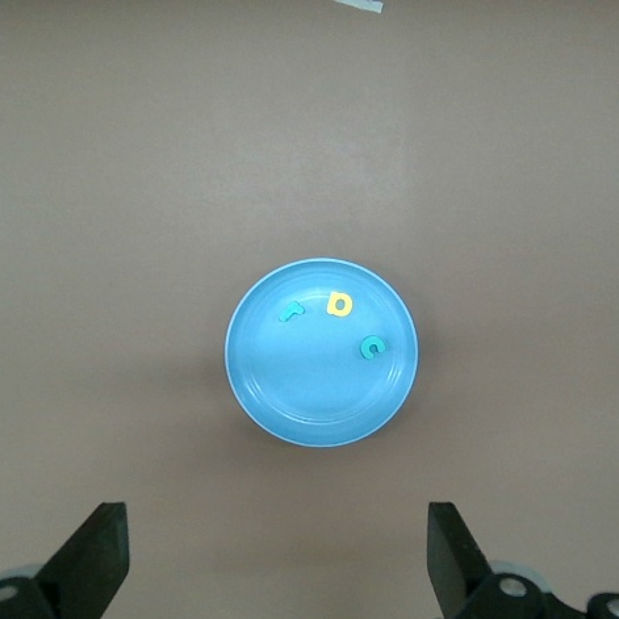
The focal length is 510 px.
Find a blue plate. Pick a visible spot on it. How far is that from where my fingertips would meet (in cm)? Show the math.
Where the fingertips would meet: pixel (279, 513), depth ≈ 16.4 cm
Blue plate: pixel (321, 338), depth ≈ 53.9 cm
Forward = object depth − fingertip depth = 53.9 − 16.4 = 37.5 cm
Right of the fingertips ≈ 2.1 cm
Down from the fingertips ≈ -4.4 cm
Total distance = √(forward² + right² + down²) = √(37.5² + 2.1² + (-4.4)²) = 37.8 cm
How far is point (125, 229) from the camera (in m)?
0.526
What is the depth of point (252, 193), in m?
0.524
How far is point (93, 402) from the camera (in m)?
0.548
